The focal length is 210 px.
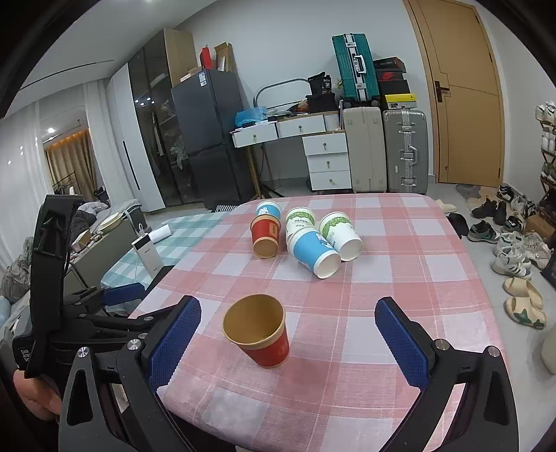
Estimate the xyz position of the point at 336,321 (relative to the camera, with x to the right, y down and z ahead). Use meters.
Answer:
(0.073, 0.119, 0.292)

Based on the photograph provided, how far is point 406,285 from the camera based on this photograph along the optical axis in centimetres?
31.5

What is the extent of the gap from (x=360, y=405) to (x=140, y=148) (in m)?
3.104

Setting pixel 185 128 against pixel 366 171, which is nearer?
pixel 366 171

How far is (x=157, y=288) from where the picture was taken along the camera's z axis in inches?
17.32

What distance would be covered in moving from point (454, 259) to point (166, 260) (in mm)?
894

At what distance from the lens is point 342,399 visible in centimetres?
19.0

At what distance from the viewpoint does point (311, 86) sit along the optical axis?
1362 millimetres

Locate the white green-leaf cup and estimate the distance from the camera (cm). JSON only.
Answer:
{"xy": [299, 220], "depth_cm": 45.9}

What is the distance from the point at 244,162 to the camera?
2022 millimetres

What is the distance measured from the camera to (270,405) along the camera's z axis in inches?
7.80

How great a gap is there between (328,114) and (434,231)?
1407 millimetres

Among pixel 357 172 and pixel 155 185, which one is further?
pixel 155 185

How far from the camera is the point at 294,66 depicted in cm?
157.4

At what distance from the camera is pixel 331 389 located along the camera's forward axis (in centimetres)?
20.5

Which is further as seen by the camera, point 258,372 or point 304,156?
point 304,156

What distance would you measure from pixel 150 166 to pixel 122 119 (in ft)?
2.963

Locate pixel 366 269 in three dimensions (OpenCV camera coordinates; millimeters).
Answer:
(146, 53, 372)
